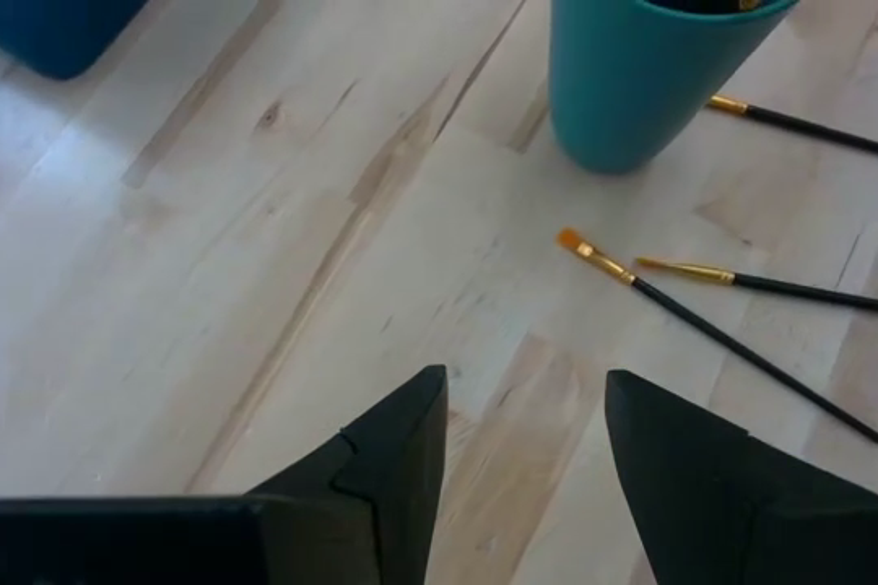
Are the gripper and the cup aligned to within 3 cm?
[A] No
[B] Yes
[A]
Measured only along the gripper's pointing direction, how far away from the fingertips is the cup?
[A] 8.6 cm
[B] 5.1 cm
[A]
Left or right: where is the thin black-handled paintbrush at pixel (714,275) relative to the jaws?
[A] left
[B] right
[B]
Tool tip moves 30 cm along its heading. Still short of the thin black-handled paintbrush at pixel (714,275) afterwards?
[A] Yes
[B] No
[B]
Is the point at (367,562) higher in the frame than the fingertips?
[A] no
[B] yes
[A]
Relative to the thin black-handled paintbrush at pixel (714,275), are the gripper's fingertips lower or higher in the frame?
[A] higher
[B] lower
[B]
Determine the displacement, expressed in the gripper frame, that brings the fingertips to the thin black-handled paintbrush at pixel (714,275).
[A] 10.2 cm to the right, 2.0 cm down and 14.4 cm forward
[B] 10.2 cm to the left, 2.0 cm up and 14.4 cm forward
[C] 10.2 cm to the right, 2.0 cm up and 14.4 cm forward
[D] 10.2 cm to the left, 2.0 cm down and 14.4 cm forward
[A]
